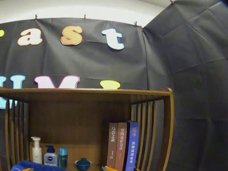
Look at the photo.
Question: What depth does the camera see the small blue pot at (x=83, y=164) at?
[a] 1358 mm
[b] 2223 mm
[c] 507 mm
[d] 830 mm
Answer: c

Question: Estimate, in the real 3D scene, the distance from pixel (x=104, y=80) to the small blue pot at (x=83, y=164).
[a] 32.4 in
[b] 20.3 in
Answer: a

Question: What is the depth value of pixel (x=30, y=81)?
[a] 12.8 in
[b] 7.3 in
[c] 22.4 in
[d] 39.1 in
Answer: d

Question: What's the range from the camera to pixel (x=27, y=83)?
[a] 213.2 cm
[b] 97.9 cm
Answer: b

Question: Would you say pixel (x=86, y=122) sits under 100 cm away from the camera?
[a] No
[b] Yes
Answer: b

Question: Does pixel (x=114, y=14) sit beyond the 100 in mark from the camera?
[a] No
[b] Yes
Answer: a

